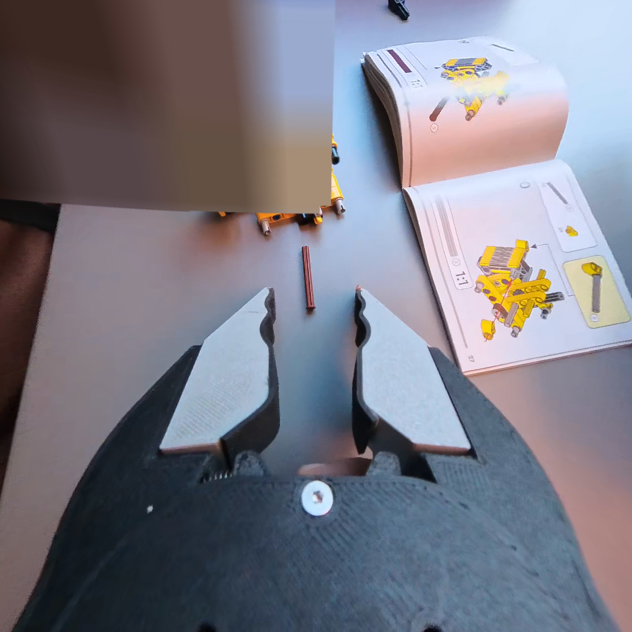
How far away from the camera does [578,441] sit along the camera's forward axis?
0.432 ft

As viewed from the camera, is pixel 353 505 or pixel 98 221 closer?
pixel 353 505

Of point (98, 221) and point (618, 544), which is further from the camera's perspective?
point (98, 221)

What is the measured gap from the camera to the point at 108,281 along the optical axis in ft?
0.538

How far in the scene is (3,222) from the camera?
0.175m

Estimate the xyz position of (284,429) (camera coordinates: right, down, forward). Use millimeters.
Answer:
(-16, 59, 139)

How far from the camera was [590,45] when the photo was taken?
0.196 m

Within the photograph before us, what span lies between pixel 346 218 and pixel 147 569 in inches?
6.68

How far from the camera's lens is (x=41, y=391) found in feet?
0.488

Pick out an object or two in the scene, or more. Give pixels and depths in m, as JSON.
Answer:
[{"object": "brown axle rod", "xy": [308, 277], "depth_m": 0.155}]

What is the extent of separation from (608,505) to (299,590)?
0.170 m

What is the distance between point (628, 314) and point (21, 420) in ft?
1.102

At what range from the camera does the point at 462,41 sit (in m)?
0.191

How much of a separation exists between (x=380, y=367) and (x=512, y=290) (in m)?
0.117

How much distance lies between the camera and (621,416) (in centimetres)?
13.3

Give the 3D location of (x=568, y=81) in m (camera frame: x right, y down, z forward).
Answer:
(0.180, -0.167, 0.189)

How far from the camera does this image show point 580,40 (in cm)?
19.7

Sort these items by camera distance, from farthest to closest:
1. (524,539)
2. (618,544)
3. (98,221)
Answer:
1. (98,221)
2. (618,544)
3. (524,539)
